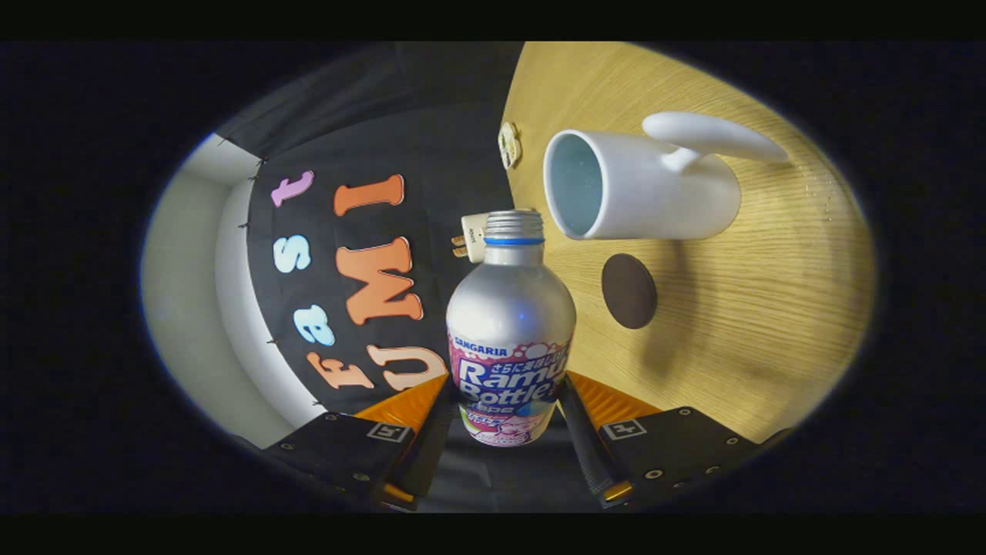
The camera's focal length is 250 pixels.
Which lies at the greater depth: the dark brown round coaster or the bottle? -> the dark brown round coaster
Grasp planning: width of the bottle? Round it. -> 6 cm
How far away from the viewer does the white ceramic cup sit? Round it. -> 9 cm
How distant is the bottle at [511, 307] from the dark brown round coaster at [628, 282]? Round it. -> 21 cm
